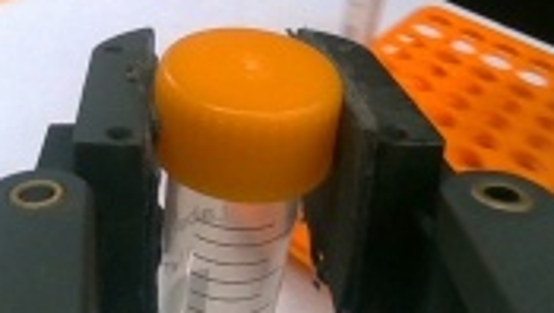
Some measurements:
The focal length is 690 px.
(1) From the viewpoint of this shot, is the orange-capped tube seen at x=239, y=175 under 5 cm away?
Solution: No.
